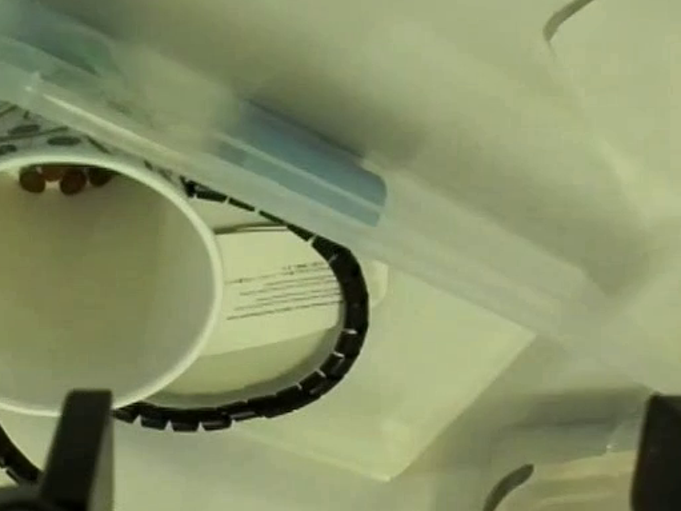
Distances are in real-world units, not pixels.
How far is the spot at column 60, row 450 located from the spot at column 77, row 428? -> 0.006m
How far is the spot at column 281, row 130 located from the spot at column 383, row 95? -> 0.042m
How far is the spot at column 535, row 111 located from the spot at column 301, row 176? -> 0.106m
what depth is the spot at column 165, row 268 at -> 0.291m
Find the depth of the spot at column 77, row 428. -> 0.135m
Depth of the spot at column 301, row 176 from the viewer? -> 0.343m
